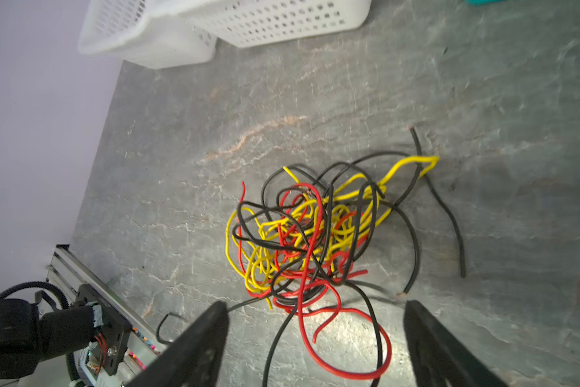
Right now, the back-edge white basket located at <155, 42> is 38.6 cm from the gripper tips.
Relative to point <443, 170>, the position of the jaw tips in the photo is lower.
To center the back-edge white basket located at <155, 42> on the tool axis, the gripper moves 21.8 cm left and 11.9 cm up.
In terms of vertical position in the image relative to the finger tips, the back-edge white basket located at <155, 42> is further up.
